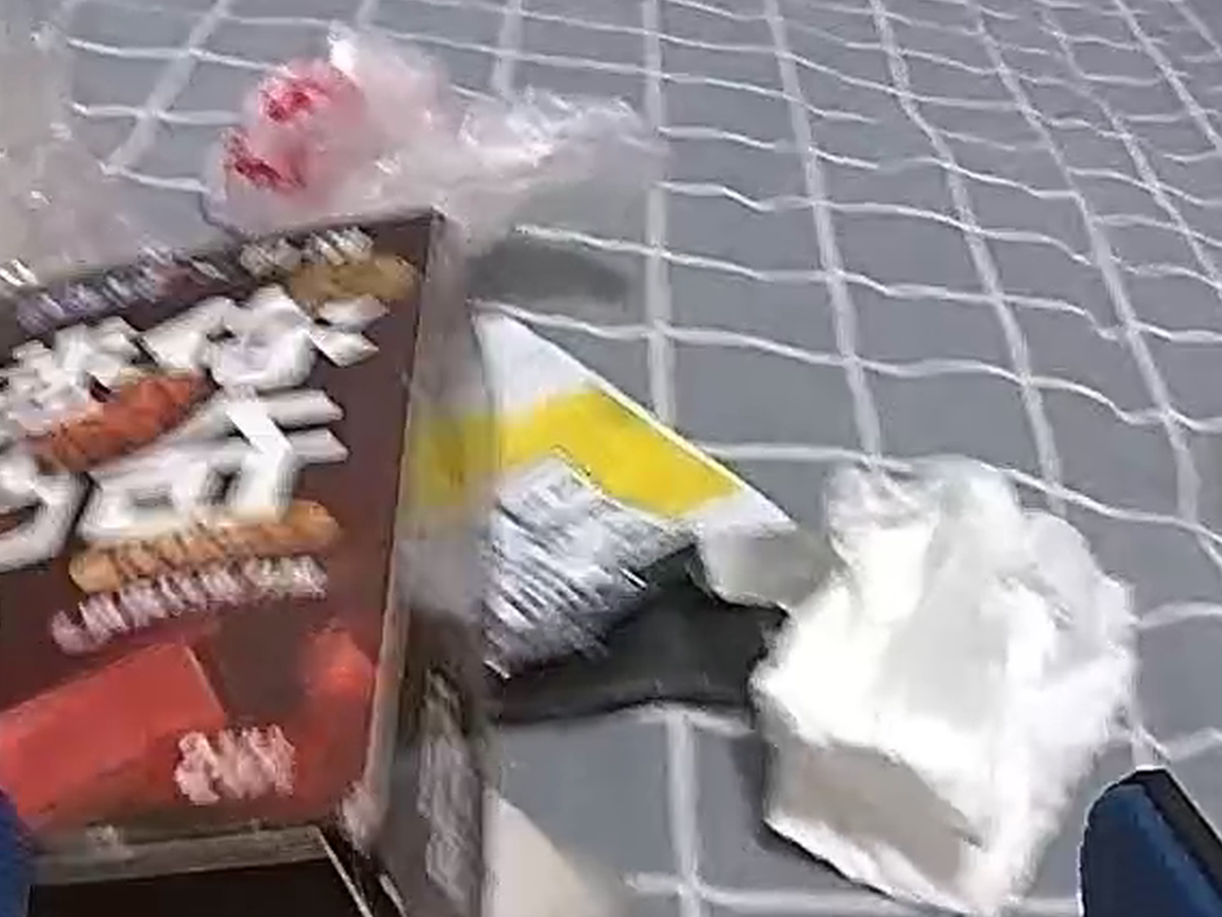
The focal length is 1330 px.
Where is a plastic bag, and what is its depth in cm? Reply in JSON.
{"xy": [360, 128], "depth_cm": 30.2}
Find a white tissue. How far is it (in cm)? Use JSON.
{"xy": [945, 692], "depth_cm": 22.4}
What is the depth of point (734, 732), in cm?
24.1
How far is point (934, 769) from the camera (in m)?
0.215
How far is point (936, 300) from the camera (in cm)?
35.7
